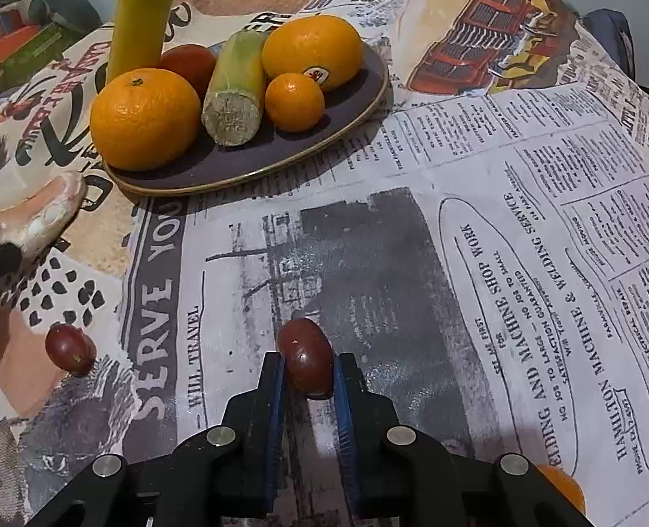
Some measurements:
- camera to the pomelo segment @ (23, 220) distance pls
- Approx. 17.4 centimeters.
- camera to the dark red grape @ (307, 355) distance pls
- Approx. 11.7 centimeters.
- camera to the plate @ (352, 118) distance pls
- Approx. 17.9 centimeters.
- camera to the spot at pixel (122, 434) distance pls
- Approx. 11.3 centimeters.
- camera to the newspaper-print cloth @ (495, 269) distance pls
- Approx. 14.2 centimeters.
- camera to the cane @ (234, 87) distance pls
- Approx. 17.7 centimeters.
